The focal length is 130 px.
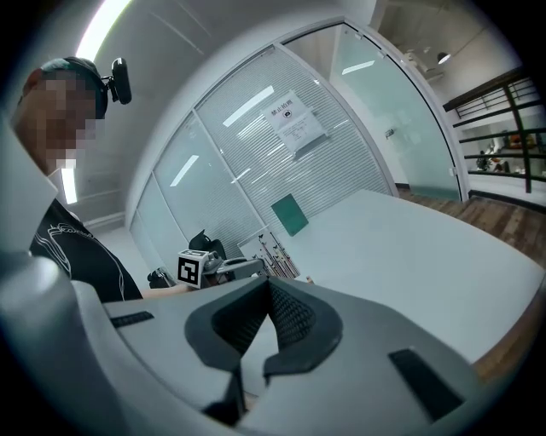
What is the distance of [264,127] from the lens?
95.9cm

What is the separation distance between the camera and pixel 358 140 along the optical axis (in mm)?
796

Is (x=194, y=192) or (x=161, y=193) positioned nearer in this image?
(x=194, y=192)

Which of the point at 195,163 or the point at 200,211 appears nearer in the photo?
the point at 195,163

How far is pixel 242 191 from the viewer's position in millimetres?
1151

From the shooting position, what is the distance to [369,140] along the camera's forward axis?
751mm

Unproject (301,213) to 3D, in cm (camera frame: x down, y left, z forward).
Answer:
(-1.3, -20.4, 88.9)

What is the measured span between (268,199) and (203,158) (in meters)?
0.83

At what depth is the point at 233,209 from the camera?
1232 mm

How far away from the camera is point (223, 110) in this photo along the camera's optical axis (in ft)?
3.29

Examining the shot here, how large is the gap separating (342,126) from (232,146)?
948mm

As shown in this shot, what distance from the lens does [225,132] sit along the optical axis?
1058 millimetres

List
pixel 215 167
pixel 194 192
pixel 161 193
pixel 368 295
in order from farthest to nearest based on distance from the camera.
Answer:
1. pixel 161 193
2. pixel 194 192
3. pixel 215 167
4. pixel 368 295

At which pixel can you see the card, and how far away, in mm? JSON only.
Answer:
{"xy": [279, 261], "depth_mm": 286}

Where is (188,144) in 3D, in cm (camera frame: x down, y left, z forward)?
(-81.0, 96.1, 120.3)

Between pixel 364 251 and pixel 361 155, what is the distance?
0.85 meters

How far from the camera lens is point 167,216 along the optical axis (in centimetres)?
157.5

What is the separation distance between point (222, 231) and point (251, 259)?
116.4 centimetres
